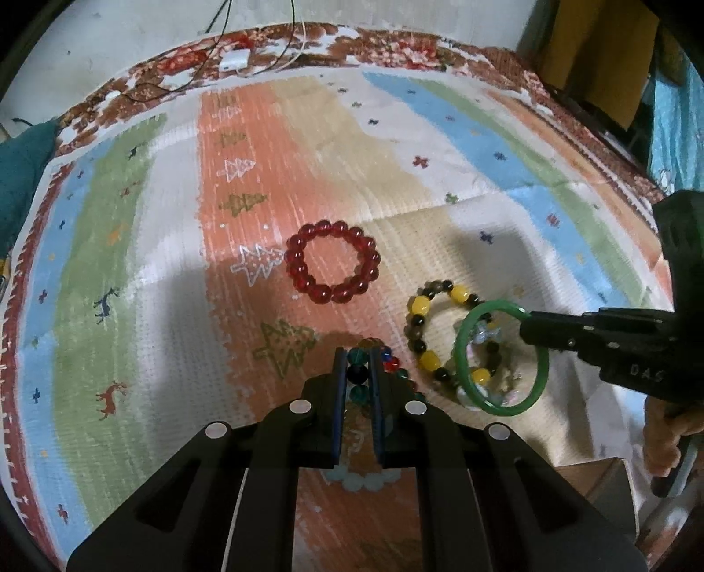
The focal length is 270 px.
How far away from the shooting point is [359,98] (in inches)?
14.00

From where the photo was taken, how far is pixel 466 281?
0.666 ft

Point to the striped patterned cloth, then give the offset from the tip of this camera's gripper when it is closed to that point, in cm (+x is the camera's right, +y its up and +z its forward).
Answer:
(396, 175), offset (4.0, 15.3, 12.7)

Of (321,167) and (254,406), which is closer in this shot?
(254,406)

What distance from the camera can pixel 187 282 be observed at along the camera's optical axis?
0.569 feet

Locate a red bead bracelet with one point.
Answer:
(332, 268)

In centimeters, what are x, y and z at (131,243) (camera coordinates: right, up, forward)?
(-20.8, 4.4, 18.2)

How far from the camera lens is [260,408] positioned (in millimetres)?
141

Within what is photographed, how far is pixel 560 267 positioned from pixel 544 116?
2.431ft

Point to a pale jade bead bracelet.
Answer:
[362,484]

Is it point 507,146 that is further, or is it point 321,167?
point 507,146

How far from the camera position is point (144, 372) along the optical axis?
13.5cm

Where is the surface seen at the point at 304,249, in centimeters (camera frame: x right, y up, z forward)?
(-4.0, 3.1, 20.0)

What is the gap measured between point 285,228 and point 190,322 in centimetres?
10.3

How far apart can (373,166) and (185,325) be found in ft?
0.76

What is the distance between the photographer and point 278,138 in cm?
27.5

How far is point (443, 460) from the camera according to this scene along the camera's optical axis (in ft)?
0.17

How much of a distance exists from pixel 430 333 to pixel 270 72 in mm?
568

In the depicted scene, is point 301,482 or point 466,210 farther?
point 466,210

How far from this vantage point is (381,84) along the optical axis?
0.40 meters

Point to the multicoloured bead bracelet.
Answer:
[357,374]
